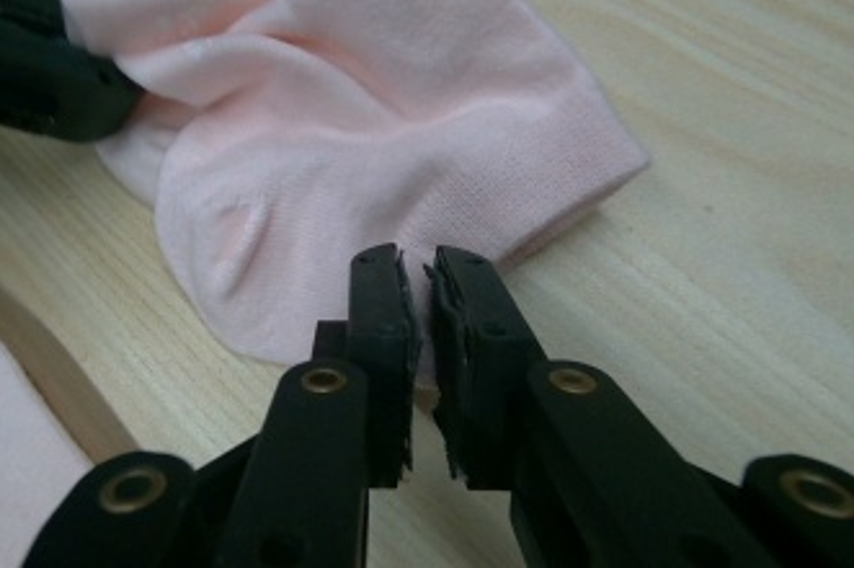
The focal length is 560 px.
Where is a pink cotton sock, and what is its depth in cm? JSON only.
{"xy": [375, 109], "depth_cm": 10.0}
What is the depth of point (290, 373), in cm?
6.9
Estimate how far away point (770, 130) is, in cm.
11.5
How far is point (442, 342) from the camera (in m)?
0.083
